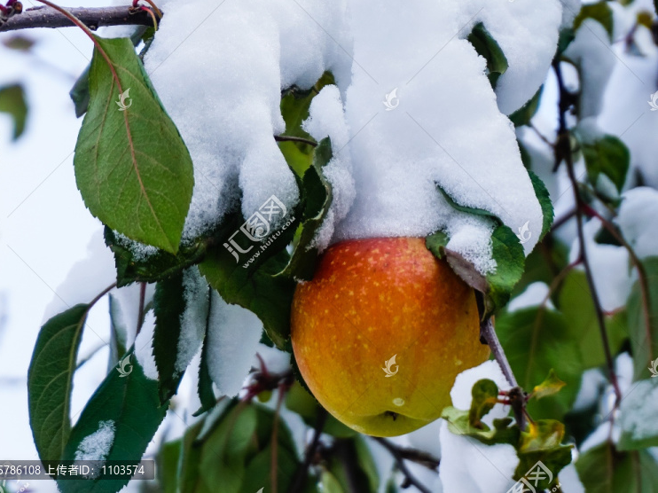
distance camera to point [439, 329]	11.4 in
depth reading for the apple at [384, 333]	11.3 in
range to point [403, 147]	12.2 in
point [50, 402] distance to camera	14.3 in
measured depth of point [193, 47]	12.0 in
